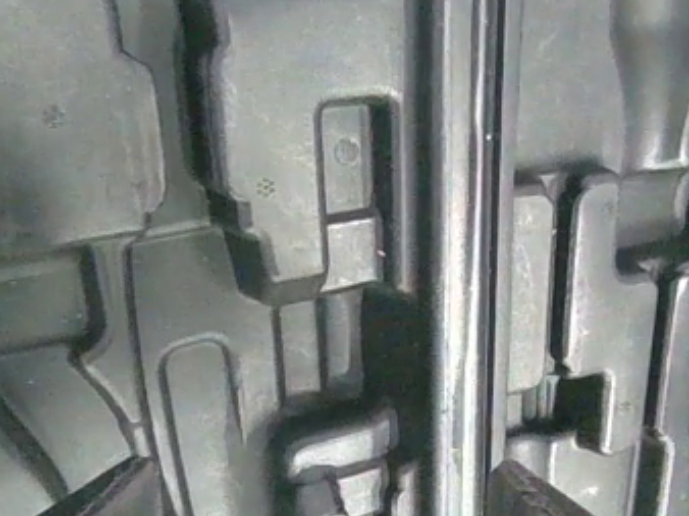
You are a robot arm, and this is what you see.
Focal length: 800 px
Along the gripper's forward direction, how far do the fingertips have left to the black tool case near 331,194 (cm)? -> 4.9 cm
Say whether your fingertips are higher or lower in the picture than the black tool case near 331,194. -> lower
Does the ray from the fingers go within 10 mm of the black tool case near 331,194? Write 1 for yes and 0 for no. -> 0
